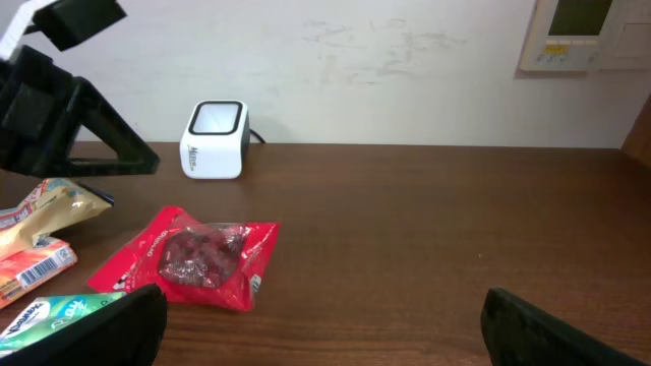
- the packet at x=53, y=311 camera distance: 26 cm.
- fingertip closer (the barcode at x=39, y=270 or the red snack bag at x=204, y=259): The red snack bag.
- lateral gap to the packet at x=53, y=311: 21 cm to the left.
- the packet at x=53, y=311 up/down from approach axis (gripper frame): 13 cm down.
